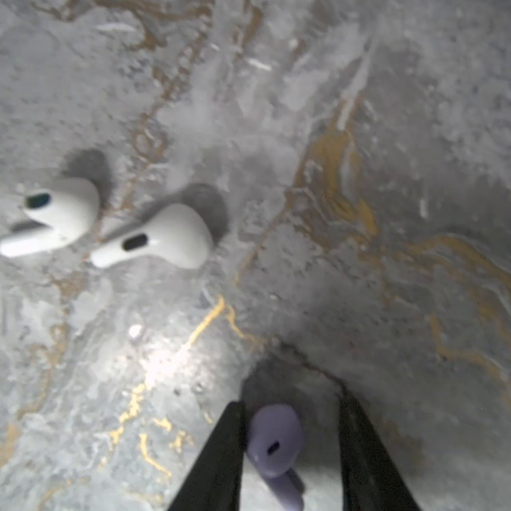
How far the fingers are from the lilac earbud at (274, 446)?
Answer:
7 millimeters.
